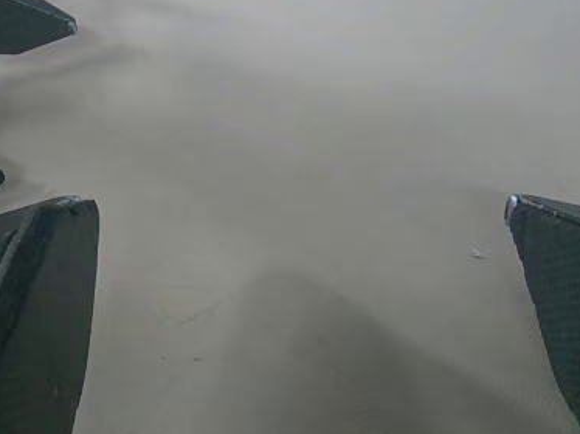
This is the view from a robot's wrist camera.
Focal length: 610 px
Q1. How far away does the point at x=552, y=402 sit from the point where this was shot? Tell me briefly.
A1. About 85 mm from the camera.

Q2. The point at x=298, y=186 is further than the point at x=416, y=378 by how much? Tell me briefly.
A2. It's 35 mm deeper.

Q3. Camera distance of the point at x=388, y=378? Tell me briefly.
A3. Around 93 mm.

Q4. What's the depth to the point at x=22, y=223? Tell me briefly.
A4. The depth is 74 mm.

Q5. So how far away from us is the point at x=475, y=299 in this picture? Tell me briefly.
A5. It's roughly 98 mm from the lens.

Q6. Camera distance of the point at x=182, y=378? Tell me briefly.
A6. 101 mm from the camera.

Q7. The point at x=22, y=223 is how far from the point at x=475, y=299? Tell me briefly.
A7. Best guess: 68 mm.

Q8. Find the real distance, not the image one, between the point at x=298, y=186 and the point at x=388, y=378. Tell me briefly.
A8. Roughly 47 mm.

